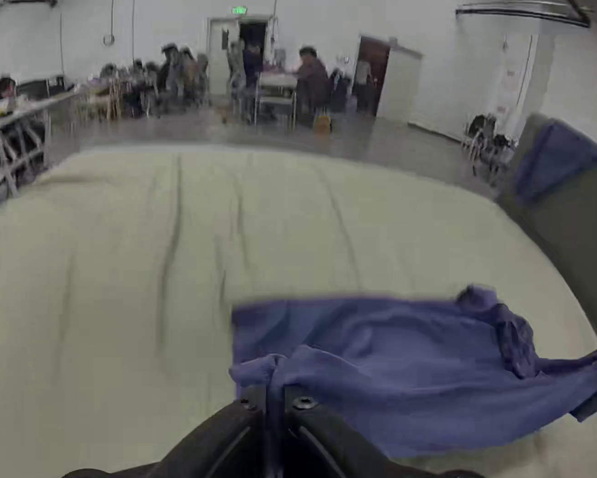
| pixel x=187, y=128 vs pixel x=244, y=202 nearer camera | pixel x=244, y=202 |
| lens-to-pixel x=436, y=337 distance (meters) | 0.343 |
| pixel x=366, y=189 distance from lens (meters) | 0.779 |
